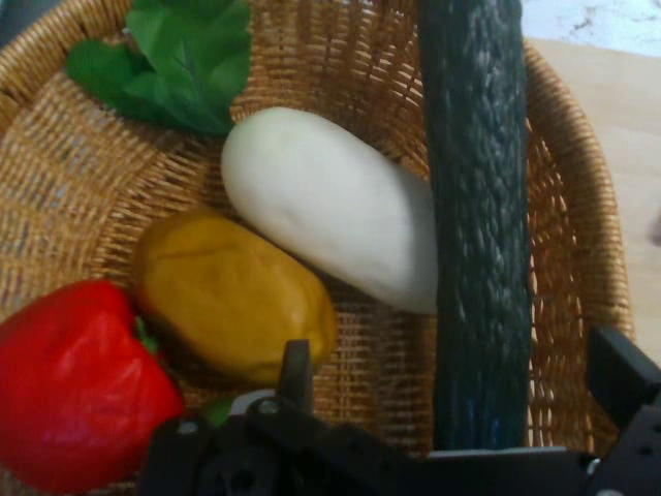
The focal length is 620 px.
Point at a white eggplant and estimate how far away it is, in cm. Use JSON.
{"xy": [331, 217], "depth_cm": 25.0}
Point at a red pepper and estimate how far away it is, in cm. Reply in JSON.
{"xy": [76, 389], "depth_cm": 20.9}
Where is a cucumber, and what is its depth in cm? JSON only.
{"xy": [478, 206], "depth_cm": 21.0}
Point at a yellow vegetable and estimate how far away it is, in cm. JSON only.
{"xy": [233, 293], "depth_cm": 24.1}
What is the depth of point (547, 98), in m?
0.255
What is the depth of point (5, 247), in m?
0.261
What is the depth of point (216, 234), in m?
0.255
